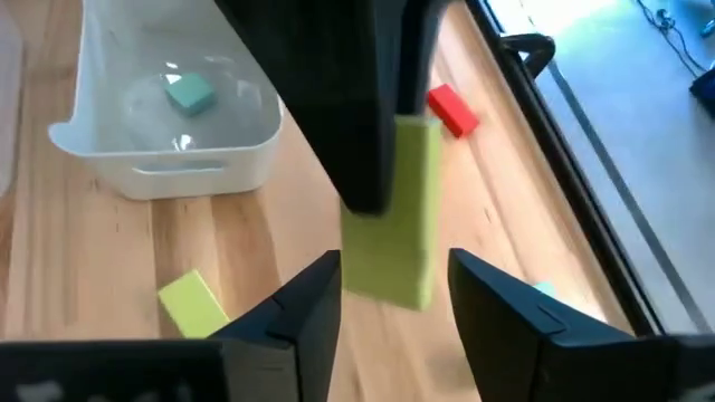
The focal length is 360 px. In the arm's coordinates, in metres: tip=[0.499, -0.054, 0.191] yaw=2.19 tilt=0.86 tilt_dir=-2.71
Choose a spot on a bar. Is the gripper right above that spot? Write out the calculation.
Bar: at (393, 212)
Where the gripper would land: (399, 262)
Error right in the picture ~ -0.005 m
Error up in the picture ~ 0.010 m
Picture right, in the arm's axes = (cos(yaw), sin(yaw)) = (cos(2.19), sin(2.19)) = (-0.580, 0.814)
Picture up, in the arm's axes = (-sin(yaw), cos(yaw)) = (-0.814, -0.580)
Move = error right * picture right + error up * picture up = -0.005 * (-0.580, 0.814) + 0.010 * (-0.814, -0.580) = (-0.005, -0.010) m
Target = tip + move = (0.499, -0.054) + (-0.005, -0.010) = (0.494, -0.064) m
Length of the move = sqrt((-0.005)**2 + (-0.010)**2) = 0.011 m
Lined up (within 0.02 m)? 0.011 < 0.02, so yes
